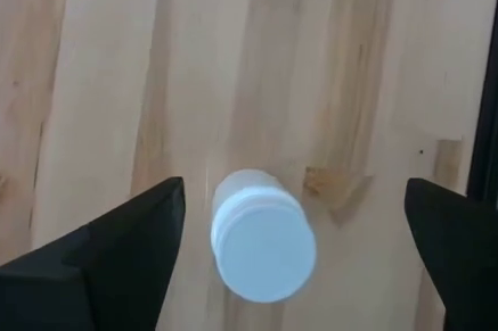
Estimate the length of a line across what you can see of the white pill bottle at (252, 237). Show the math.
Real size ≈ 3.6 cm
Edges: (212, 249), (307, 221)
Size in the image = sqrt((307 - 212)^2 + (249 - 221)^2) = 99 px
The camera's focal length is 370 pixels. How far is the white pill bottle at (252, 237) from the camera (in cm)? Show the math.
Distance = focal length * real size / size in the image = 370 * 3.6 / 99 = 13.5 cm
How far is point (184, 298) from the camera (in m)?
0.200
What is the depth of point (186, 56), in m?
0.192
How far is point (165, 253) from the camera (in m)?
0.089
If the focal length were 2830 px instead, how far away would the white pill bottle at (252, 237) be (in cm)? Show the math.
Distance = focal length * real size / size in the image = 2830 * 3.6 / 99 = 102.9 cm
